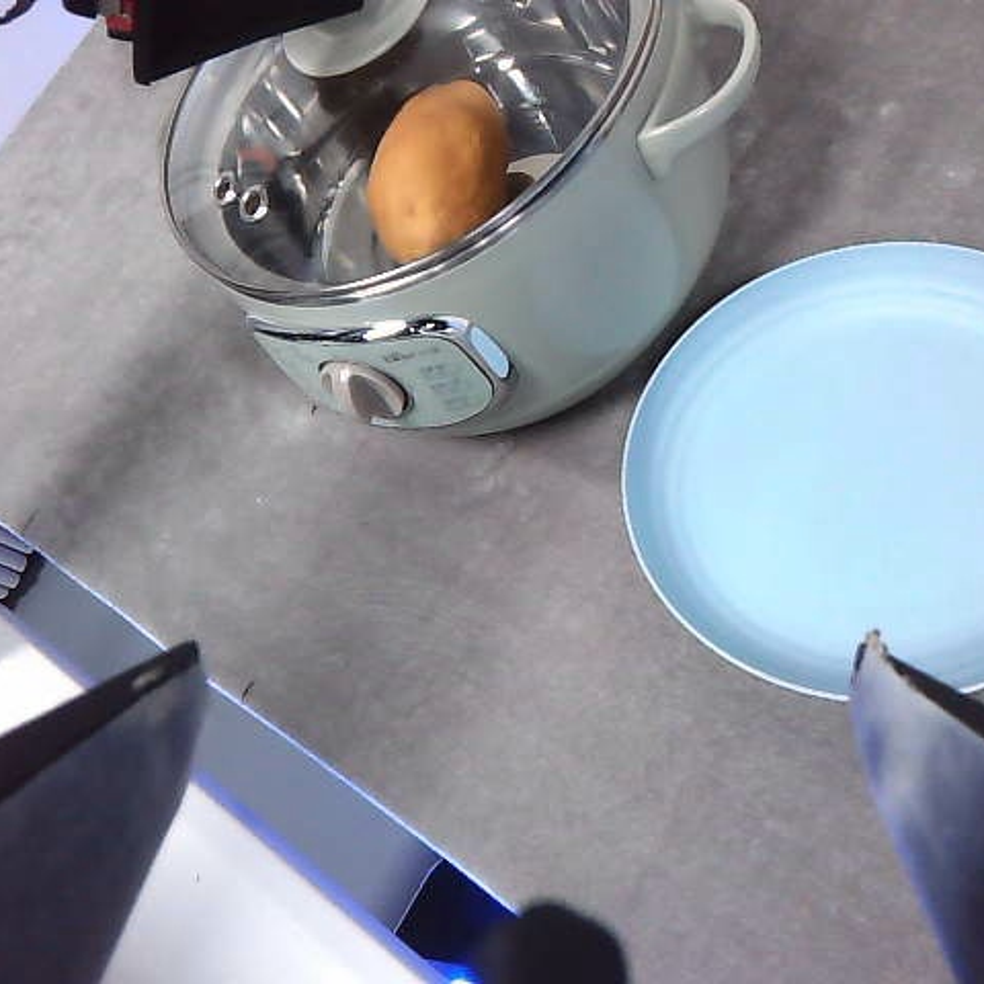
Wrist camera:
**Question:** If a tool sweeps the potato rightward in the camera image, does the potato get closer to the lid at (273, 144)?
**Answer:** no

**Question:** Which side of the lid, right or left, should a spoon go if it must sit between the lid and the potato in the picture?
**Answer:** right

